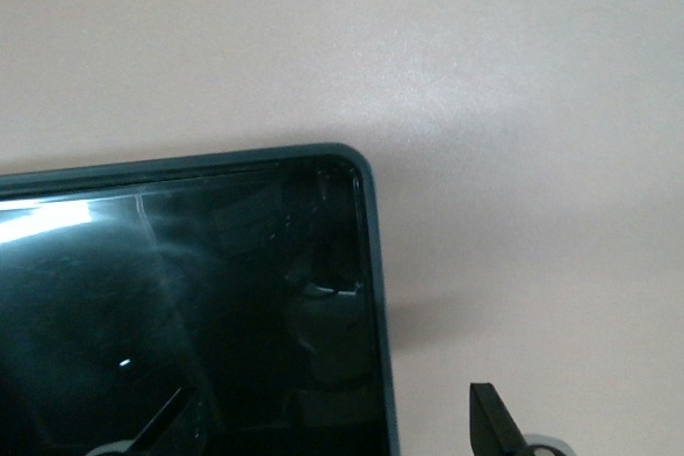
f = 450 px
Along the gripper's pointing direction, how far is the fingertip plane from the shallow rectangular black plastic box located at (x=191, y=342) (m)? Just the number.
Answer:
0.097
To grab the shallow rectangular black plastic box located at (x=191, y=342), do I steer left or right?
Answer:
left
